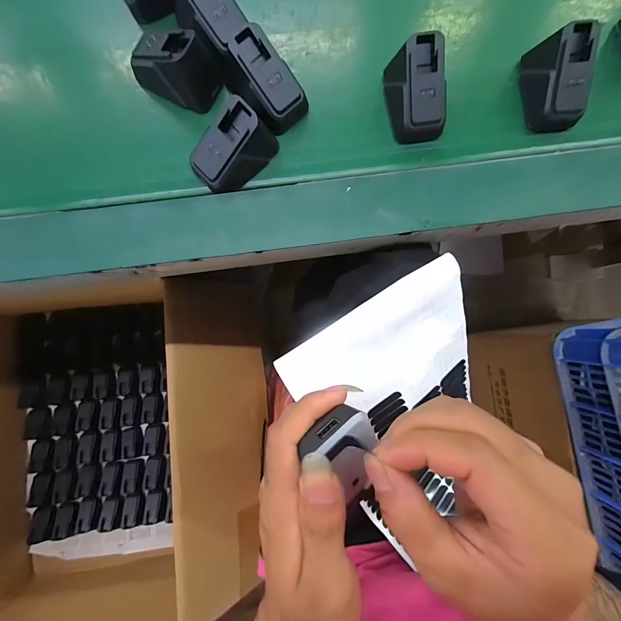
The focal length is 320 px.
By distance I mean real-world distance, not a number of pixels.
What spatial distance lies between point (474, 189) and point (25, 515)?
1017 mm

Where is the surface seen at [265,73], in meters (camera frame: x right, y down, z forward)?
(-0.035, -0.183, 0.246)

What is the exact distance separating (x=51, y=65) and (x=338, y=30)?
1.883 meters

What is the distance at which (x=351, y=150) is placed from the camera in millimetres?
277

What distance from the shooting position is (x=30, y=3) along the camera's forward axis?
1289 mm

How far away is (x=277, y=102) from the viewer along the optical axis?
253 millimetres

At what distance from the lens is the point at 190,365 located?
0.539 metres

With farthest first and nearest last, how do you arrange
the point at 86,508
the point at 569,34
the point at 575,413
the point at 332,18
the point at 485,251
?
the point at 485,251
the point at 86,508
the point at 575,413
the point at 332,18
the point at 569,34

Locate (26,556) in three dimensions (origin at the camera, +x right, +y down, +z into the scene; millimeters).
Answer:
(-609, 528, 680)

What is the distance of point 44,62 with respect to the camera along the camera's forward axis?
4.685 feet

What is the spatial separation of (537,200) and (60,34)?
6.887 feet

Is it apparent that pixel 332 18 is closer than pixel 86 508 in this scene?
Yes

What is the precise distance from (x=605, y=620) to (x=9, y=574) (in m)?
0.979

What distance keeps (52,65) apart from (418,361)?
207.8cm

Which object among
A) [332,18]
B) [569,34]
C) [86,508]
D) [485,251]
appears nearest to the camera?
[569,34]

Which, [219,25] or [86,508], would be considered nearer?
[219,25]

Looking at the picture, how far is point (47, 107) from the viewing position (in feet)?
5.142

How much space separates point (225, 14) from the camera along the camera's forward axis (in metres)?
0.253

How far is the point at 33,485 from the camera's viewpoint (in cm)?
67.1

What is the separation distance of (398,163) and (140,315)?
675 millimetres

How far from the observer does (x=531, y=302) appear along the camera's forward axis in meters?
0.999

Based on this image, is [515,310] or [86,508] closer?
[86,508]

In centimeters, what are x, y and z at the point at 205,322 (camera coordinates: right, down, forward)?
(-18.3, 2.0, 55.1)
